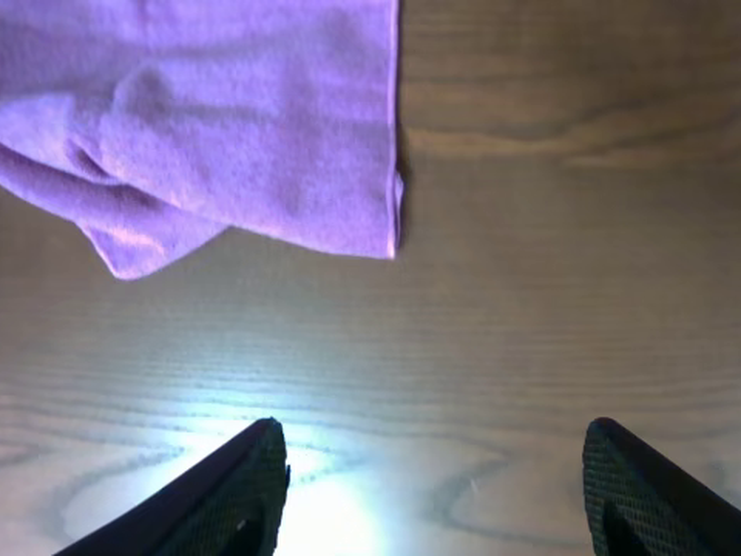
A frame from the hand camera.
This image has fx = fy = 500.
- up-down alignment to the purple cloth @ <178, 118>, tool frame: 0.04m up
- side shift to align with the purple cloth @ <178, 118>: 0.13m to the left
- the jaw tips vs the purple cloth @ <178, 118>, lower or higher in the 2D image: lower
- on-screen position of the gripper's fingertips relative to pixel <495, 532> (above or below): above
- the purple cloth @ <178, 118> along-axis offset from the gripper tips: 0.19m
